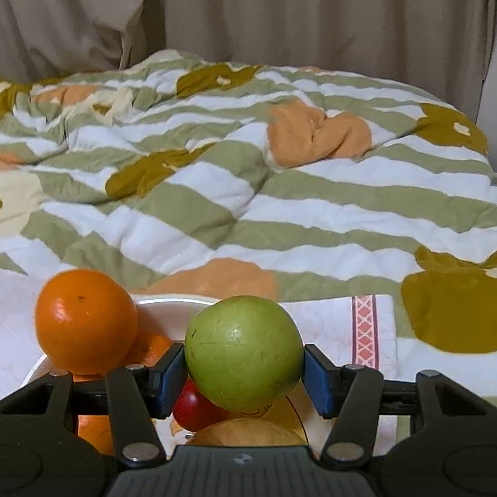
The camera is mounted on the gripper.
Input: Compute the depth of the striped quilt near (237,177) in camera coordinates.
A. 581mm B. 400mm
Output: A
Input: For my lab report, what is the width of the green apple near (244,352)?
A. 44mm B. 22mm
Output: A
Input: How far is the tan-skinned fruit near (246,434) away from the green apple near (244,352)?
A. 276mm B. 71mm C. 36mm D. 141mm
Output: C
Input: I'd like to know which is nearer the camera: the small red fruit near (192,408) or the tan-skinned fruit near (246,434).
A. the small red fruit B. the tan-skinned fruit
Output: B
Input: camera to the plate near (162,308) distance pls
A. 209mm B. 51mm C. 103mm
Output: A
